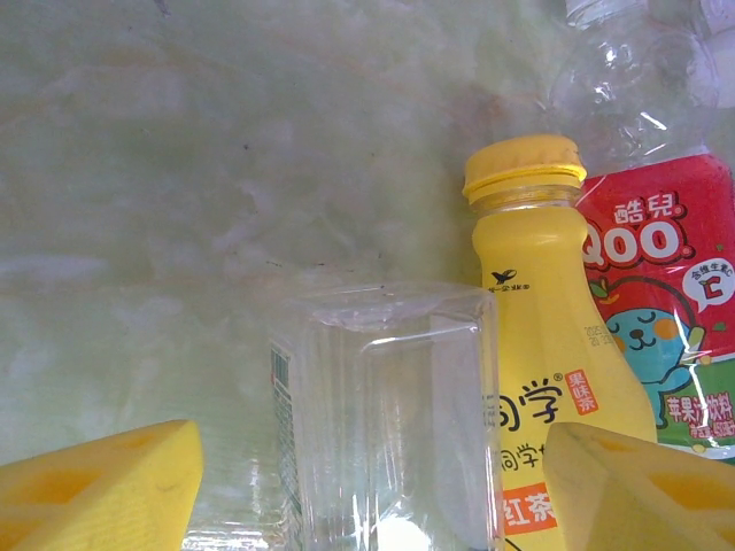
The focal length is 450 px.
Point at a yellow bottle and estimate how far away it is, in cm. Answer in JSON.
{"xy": [565, 372], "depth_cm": 14.0}
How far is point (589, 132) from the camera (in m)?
0.20
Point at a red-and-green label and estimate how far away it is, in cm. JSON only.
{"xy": [659, 246], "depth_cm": 16.7}
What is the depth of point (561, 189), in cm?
15.8
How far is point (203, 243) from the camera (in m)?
0.15
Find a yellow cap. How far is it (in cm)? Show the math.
Pixel: (542, 160)
Endpoints: (465, 174), (577, 158)
Size in the image = √((577 - 465)² + (174 - 158)²) = 113 px
Physical size ≈ 3.9 cm
Distance from the camera = focal length · physical size / size in the image = 450 · 3.9 / 113 = 15.5 cm
